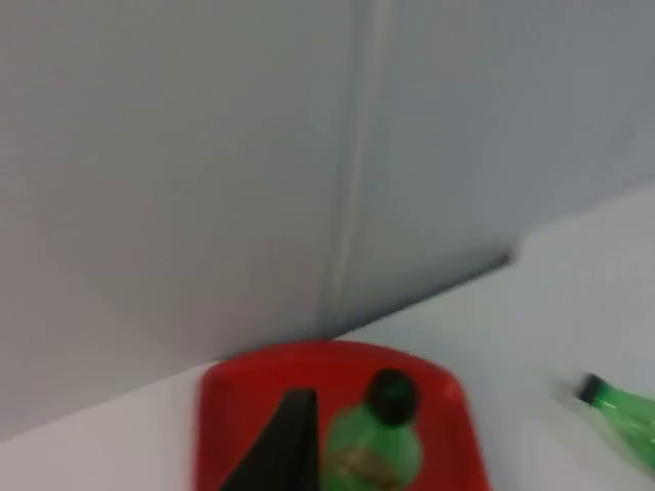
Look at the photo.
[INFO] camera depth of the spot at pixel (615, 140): 72.4 cm
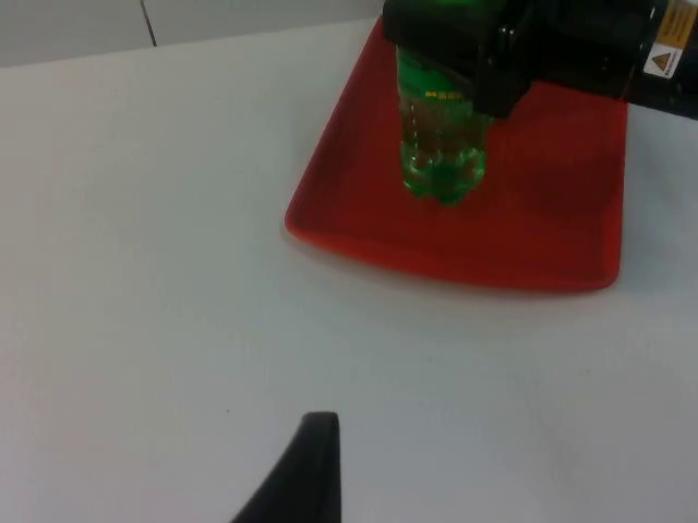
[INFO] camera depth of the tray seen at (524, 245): 51.5 cm
